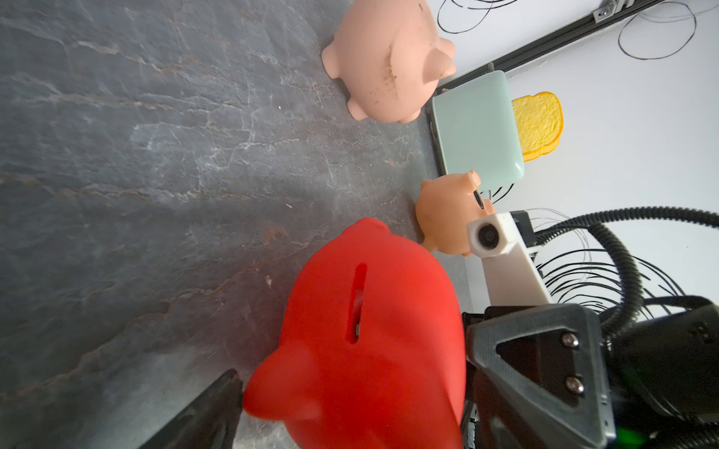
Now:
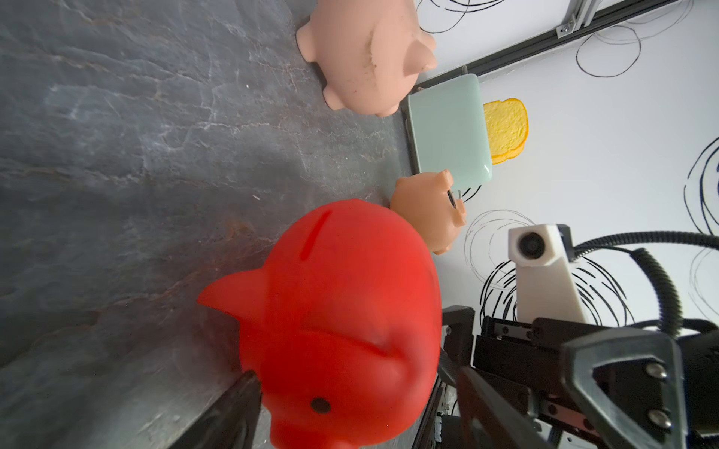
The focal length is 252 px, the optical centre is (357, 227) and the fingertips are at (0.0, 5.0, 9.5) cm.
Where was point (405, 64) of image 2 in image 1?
[424, 72]
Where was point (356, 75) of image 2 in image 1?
[378, 87]
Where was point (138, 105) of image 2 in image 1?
[194, 134]
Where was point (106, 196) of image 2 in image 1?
[173, 210]
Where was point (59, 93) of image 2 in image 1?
[140, 130]
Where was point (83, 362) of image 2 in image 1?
[159, 343]
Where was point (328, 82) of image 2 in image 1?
[351, 95]
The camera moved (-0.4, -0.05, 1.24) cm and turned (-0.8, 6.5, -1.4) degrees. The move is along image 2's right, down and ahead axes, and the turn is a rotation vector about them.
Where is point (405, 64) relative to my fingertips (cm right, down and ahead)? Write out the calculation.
Match in image 1: (424, 72)
Lens distortion: small
Without the rotation = (424, 72) rotated by (0.8, -6.5, 1.4) degrees = (398, 72)
Parallax in y = 72 - 64 = 8 px, too small to triangulate
Estimated depth ≈ 22.5 cm
Right of the camera ≈ 4.3 cm
Down from the camera ≈ -13.7 cm
From the fingertips = (right, down, depth) - fingertips = (4.3, -13.7, 22.5) - (0.0, 5.0, 9.5) = (4.3, -18.7, 13.0) cm
Between the fingers? no
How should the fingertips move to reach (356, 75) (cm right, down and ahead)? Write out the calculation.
Match in image 1: (378, 87)
Lens distortion: small
Without the rotation = (378, 87) rotated by (0.8, -6.5, 1.4) degrees = (353, 83)
Parallax in y = 83 - 75 = 8 px, too small to triangulate
Estimated depth ≈ 22.7 cm
Right of the camera ≈ -0.1 cm
Down from the camera ≈ -12.8 cm
From the fingertips = (right, down, depth) - fingertips = (-0.1, -12.8, 22.7) - (0.0, 5.0, 9.5) = (-0.1, -17.8, 13.2) cm
Between the fingers? no
